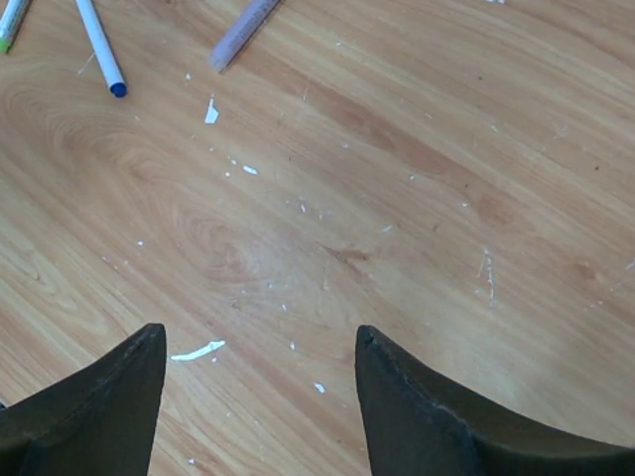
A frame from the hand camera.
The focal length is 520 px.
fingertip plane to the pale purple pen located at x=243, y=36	204 mm
